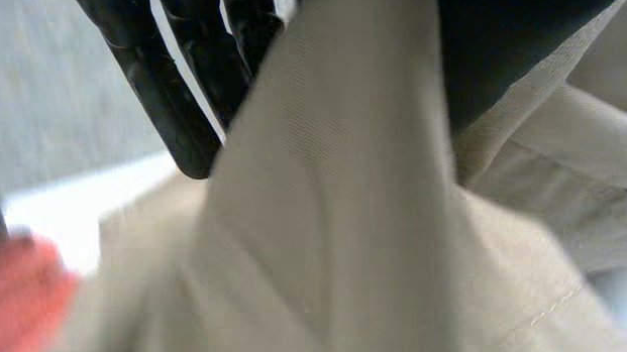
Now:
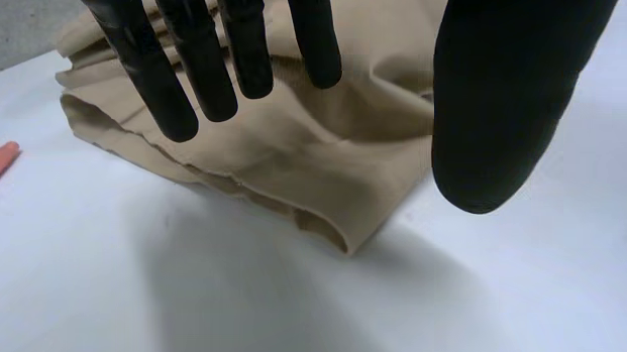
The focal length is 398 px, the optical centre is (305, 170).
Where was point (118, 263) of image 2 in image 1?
out of view
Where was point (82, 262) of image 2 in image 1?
out of view
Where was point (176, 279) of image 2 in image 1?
out of view
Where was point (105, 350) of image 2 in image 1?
out of view
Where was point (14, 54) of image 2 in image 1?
[123, 157]
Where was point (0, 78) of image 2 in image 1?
[107, 177]
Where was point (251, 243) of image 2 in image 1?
out of view
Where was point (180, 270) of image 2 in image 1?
out of view
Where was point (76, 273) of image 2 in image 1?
out of view
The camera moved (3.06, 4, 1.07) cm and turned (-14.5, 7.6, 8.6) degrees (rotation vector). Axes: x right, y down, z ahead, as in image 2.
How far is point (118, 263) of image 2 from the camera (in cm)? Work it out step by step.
Match in image 1: out of view, so can't triangulate
Estimated depth ≈ 18.6 cm
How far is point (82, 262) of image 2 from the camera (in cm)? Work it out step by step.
Match in image 1: out of view, so can't triangulate
Estimated depth ≈ 19.1 cm
